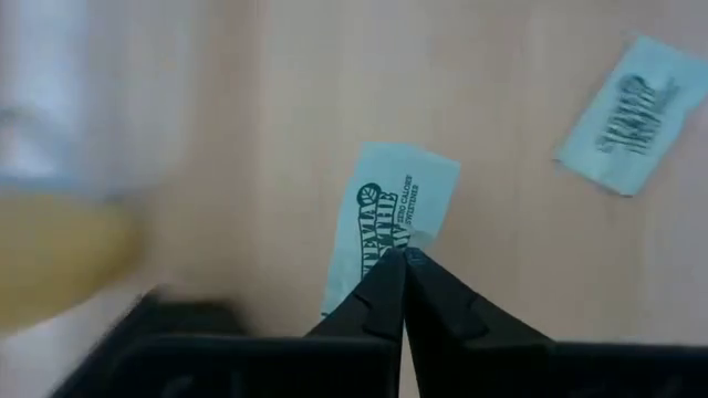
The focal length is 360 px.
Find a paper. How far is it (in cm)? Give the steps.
Location: (627, 128)
Edge pixels: (593, 179), (681, 52)
Span in pixels = √((681 - 593)² + (179 - 52)²) = 155 px
True span ≈ 6.3 cm
Depth = focal length · true span / span in pixels = 360 · 6.3 / 155 = 14.6 cm
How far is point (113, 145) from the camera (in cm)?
23.5
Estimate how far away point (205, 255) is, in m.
0.21
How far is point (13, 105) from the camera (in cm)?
26.0
